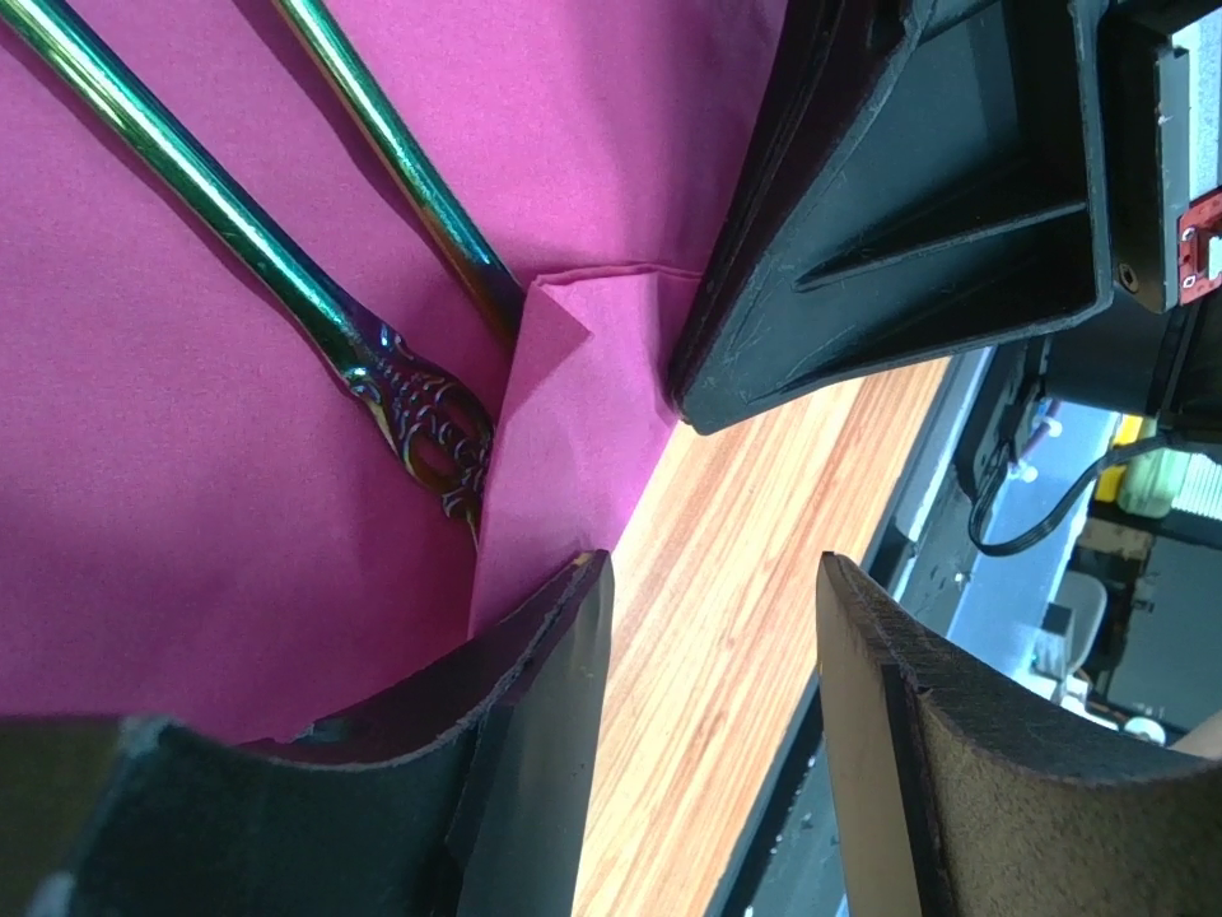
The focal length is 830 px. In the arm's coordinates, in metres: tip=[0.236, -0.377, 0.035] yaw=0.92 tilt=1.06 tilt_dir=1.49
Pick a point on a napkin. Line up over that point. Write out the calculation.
Napkin: pixel (121, 479)
Where the gripper would land: (611, 537)
Error right in the picture ≈ -0.077 m
Error up in the picture ≈ 0.039 m
Picture right, in the arm's axes = (cos(yaw), sin(yaw)) = (cos(0.92), sin(0.92)) = (0.606, 0.796)
Picture up, in the arm's axes = (-sin(yaw), cos(yaw)) = (-0.796, 0.606)
Move = error right × picture right + error up × picture up = -0.077 × (0.606, 0.796) + 0.039 × (-0.796, 0.606) = (-0.078, -0.038) m
Goal = tip + move = (0.236, -0.377) + (-0.078, -0.038) = (0.158, -0.415) m
Distance to move = √((-0.078)² + (-0.038)²) = 0.087 m
Lined up before moving (within 0.02 m)? 0.087 ≥ 0.02, so no
